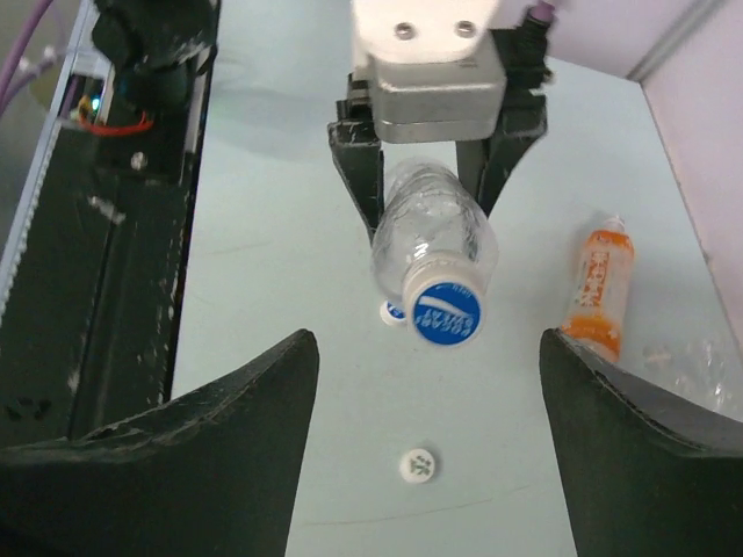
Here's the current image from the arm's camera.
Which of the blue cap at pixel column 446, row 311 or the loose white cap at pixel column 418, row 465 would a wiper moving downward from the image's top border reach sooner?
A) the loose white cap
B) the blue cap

B

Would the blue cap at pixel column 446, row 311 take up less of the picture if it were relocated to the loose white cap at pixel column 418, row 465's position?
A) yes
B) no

A

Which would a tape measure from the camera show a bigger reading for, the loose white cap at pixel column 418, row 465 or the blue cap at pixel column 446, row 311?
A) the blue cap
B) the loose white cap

B

